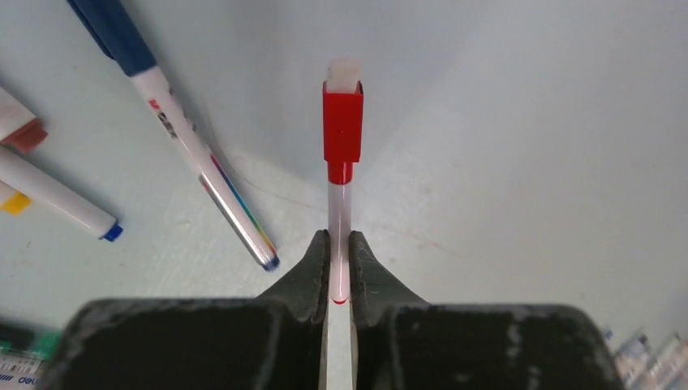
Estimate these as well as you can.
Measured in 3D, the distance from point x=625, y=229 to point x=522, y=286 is 8.7 cm.
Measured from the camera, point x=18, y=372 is 15.7 cm away.
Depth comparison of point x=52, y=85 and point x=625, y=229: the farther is point x=625, y=229.
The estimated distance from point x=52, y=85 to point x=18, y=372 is 13.3 cm.
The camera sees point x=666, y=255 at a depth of 28.9 cm.
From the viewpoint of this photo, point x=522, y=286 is 25.3 cm away.
